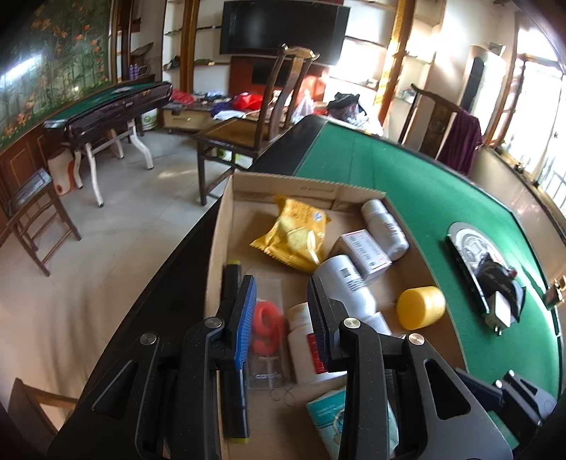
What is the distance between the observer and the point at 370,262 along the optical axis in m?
0.177

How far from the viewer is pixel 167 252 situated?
3.582 ft

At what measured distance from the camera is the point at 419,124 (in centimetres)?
147.0

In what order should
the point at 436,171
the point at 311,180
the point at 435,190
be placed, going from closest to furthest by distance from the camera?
the point at 311,180 < the point at 435,190 < the point at 436,171

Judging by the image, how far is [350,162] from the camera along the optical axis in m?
0.416

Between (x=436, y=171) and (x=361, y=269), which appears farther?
(x=436, y=171)

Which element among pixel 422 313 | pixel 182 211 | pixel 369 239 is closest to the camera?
pixel 422 313

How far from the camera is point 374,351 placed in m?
0.062

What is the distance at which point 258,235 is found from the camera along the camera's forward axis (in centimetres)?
22.5

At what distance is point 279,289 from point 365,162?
0.364m

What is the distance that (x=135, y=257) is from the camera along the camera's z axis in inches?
40.37

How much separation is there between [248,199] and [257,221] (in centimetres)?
3.4

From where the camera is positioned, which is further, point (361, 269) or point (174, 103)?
point (174, 103)

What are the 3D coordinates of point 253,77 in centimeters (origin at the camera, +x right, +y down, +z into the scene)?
(-29.2, -166.9, 192.5)

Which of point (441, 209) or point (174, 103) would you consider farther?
point (174, 103)

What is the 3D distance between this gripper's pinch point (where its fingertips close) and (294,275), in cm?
6.8

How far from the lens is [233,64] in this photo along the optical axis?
73.18 inches

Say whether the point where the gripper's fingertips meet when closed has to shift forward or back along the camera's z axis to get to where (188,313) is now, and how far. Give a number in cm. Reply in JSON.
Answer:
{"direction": "forward", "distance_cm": 3.4}

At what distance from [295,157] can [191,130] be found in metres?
2.217

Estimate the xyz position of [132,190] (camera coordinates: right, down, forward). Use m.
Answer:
(-1.163, -0.326, 1.404)

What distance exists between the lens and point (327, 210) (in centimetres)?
27.9

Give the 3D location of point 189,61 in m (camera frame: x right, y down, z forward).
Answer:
(-1.080, -2.024, 1.832)

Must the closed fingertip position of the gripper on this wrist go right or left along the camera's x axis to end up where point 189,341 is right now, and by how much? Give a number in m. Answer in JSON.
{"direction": "left", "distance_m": 0.032}

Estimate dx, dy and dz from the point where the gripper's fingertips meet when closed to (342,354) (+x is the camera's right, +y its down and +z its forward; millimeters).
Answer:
(23, 9, -63)

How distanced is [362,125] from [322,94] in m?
0.637

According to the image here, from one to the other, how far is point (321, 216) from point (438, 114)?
4.314ft

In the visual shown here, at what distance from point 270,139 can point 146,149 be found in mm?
1173
